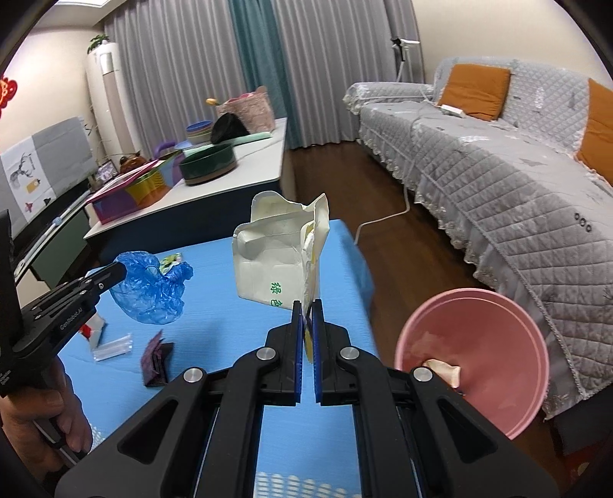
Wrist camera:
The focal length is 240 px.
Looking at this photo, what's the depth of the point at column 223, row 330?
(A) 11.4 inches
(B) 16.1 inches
(A) 11.4 inches
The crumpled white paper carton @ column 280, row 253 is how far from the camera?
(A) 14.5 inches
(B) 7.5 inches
(B) 7.5 inches
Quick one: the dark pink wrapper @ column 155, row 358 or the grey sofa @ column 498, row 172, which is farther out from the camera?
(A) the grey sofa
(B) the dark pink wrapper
(A) the grey sofa
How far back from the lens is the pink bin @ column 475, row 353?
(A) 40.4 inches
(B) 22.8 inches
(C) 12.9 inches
(C) 12.9 inches
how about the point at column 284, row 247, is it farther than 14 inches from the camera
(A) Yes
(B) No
(B) No
